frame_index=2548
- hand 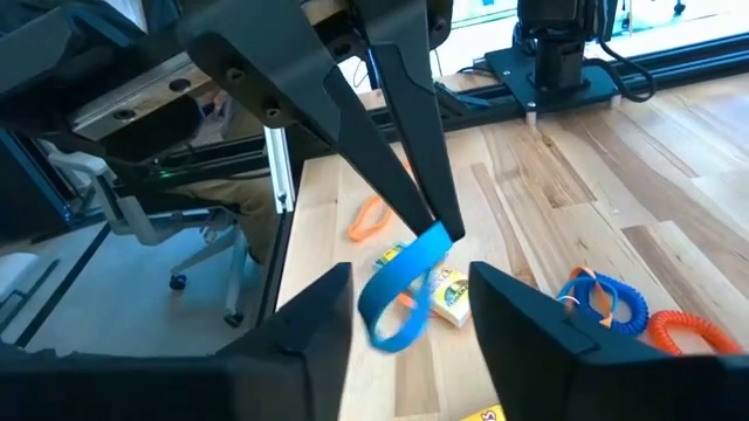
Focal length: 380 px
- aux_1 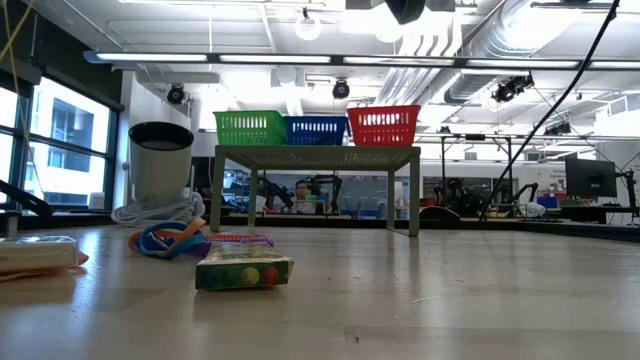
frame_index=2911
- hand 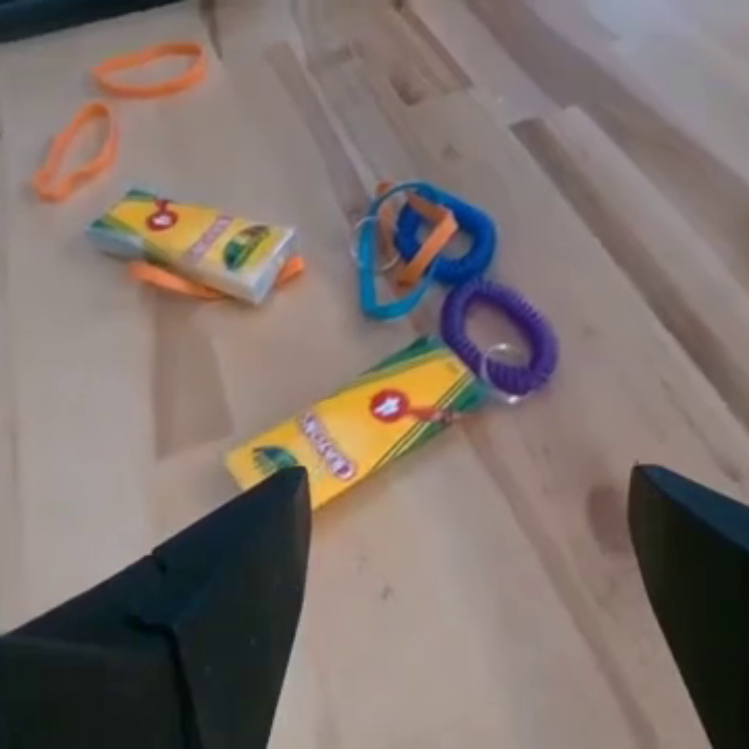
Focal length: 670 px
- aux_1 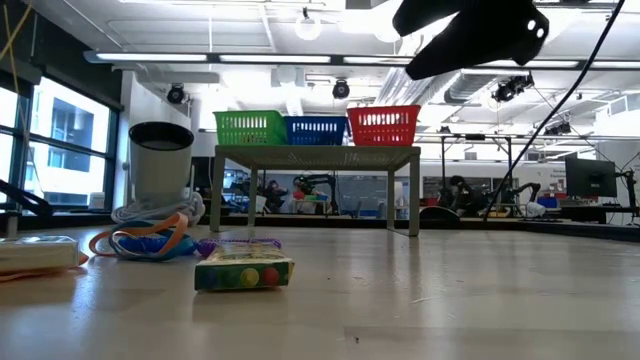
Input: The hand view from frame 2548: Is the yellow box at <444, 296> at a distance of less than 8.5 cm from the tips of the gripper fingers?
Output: No.
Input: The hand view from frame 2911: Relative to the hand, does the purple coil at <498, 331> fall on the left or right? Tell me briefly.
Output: My answer: right.
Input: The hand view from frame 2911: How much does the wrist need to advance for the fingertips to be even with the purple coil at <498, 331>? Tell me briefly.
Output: 17.9 cm along the approach axis.
